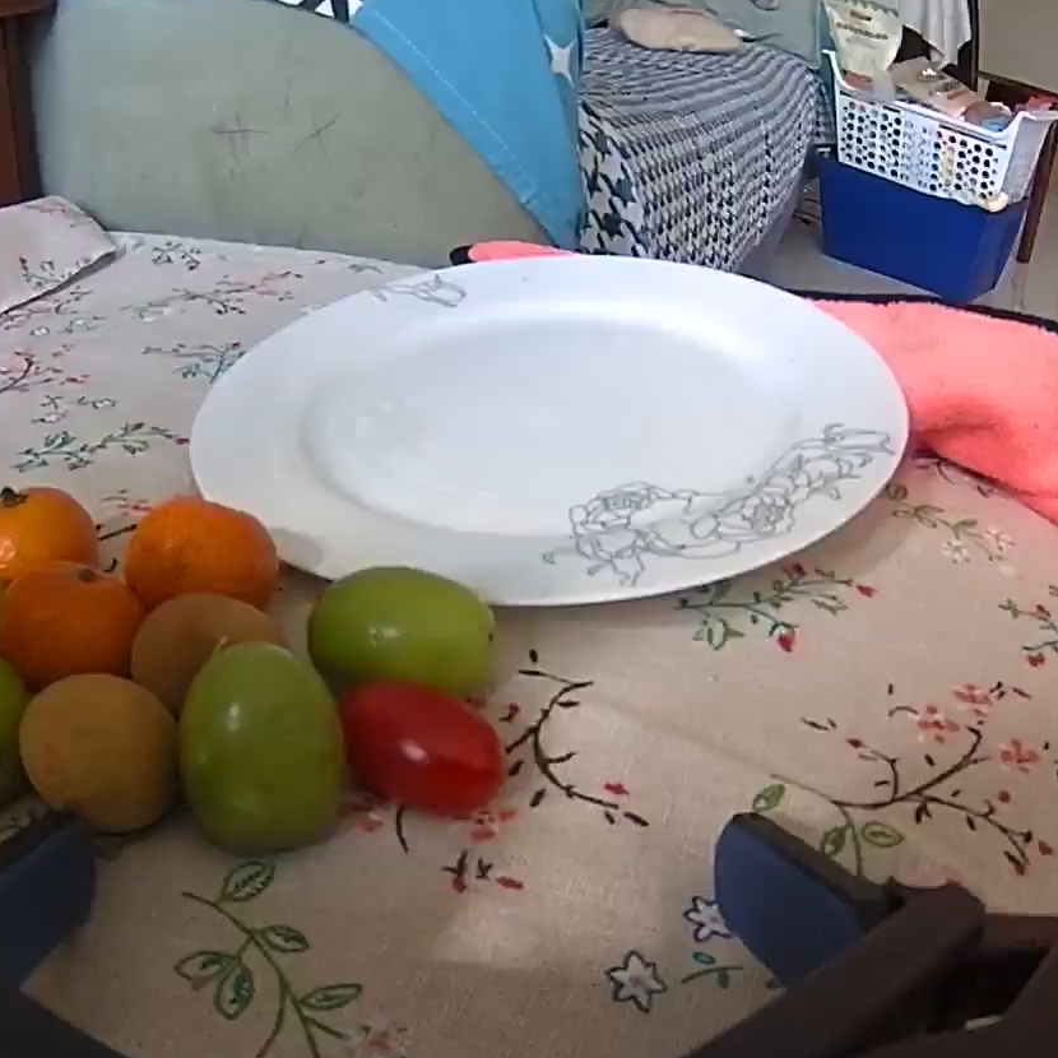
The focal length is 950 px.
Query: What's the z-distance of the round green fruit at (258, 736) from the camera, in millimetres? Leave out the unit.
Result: 145
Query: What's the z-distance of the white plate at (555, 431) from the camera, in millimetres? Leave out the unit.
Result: 268
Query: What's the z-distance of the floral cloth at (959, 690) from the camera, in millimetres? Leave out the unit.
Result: 189
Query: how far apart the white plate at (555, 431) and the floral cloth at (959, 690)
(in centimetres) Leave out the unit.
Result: 13.4
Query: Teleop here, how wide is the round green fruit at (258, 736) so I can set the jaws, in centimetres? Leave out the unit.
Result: 2.6
